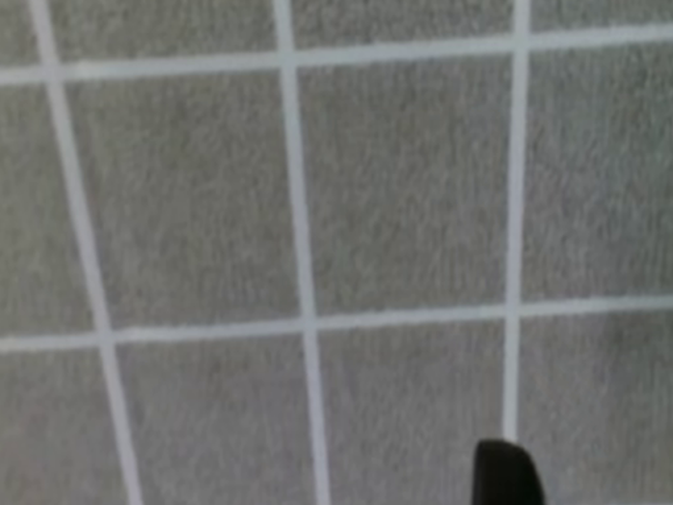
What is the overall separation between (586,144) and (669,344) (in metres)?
0.04

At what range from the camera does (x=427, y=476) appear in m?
0.16

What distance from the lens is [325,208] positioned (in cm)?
13.5

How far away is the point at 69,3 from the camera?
0.12 m

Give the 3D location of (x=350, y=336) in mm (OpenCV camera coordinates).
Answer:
(3, 15, 144)

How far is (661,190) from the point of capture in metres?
0.14

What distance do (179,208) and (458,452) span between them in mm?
71

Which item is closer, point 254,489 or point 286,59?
point 286,59

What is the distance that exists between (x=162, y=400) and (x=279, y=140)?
0.176 ft

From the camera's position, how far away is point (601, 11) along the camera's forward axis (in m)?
0.12

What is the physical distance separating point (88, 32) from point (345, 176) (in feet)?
0.15

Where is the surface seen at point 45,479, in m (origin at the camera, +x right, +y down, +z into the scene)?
(-0.056, 0.044, 0.153)

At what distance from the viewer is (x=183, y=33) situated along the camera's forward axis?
4.90 inches

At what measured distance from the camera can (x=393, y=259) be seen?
0.14 metres

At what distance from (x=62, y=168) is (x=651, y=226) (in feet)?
0.32

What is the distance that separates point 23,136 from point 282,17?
1.78 inches

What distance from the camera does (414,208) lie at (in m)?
0.14

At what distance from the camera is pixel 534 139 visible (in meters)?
0.13

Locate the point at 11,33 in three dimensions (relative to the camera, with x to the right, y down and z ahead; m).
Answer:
(-0.049, -0.033, 0.124)

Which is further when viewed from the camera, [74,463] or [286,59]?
[74,463]
